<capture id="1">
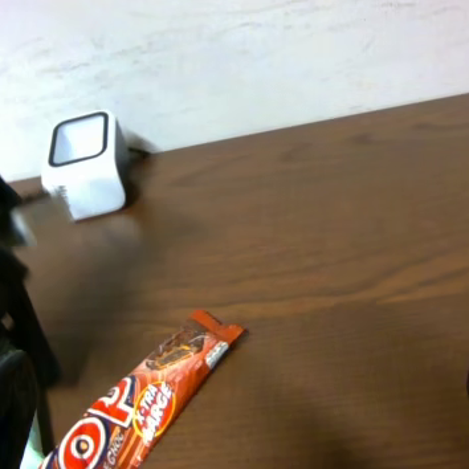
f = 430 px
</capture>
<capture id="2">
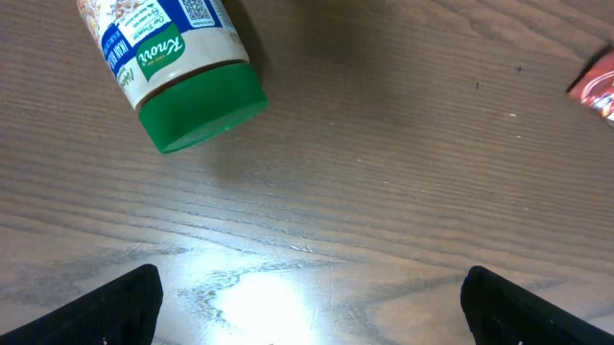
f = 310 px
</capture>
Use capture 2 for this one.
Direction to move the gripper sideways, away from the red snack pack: left.
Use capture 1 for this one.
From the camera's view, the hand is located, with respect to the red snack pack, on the right.
